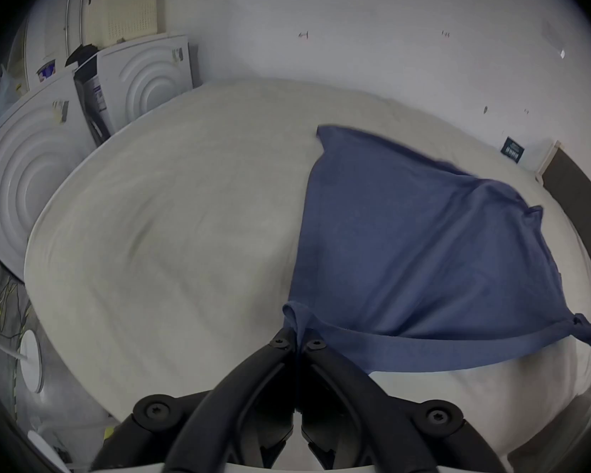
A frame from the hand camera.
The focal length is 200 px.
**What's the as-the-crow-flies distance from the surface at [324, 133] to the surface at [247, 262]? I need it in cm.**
Approximately 29.2 cm.

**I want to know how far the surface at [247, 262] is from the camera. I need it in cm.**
It's roughly 19.2 cm from the lens.

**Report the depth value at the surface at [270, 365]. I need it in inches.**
The camera is 2.7 in from the surface at [270, 365].

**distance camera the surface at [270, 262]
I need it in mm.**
Around 193 mm.

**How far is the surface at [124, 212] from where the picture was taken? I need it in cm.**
Somewhere near 22.6 cm.

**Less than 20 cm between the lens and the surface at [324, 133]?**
No

